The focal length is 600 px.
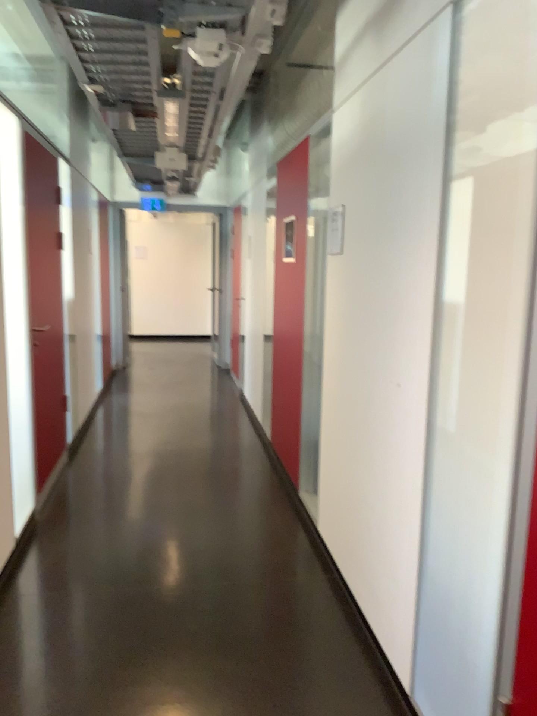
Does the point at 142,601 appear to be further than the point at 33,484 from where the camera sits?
No

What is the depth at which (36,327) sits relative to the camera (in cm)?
329

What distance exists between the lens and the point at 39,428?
3.37m

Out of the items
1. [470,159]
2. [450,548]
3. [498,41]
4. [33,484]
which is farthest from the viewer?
[33,484]

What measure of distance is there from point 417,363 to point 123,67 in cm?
197

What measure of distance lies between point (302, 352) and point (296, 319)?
0.32 meters

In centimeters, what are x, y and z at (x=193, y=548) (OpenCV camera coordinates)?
(-39, 97, 304)

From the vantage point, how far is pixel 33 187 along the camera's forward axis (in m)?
3.25

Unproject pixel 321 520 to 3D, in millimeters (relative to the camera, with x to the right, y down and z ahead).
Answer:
(264, 834, 3045)

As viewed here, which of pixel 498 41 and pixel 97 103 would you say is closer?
pixel 498 41

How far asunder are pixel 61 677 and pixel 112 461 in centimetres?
224

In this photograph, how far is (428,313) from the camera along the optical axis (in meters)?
1.76

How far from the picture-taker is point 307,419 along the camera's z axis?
3.26m

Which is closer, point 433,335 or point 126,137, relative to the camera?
point 433,335

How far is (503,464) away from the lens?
1.35 metres

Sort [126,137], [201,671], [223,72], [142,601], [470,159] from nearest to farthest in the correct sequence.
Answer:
1. [470,159]
2. [201,671]
3. [142,601]
4. [223,72]
5. [126,137]

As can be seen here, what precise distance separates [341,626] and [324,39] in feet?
8.76

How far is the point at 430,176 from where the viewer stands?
1.73m

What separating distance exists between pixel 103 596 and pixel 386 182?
2.05 metres

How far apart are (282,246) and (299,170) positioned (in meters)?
0.57

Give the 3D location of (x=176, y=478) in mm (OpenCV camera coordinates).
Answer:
(-622, 814, 3990)

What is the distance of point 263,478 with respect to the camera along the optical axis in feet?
13.2

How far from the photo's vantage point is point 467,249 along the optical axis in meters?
1.57
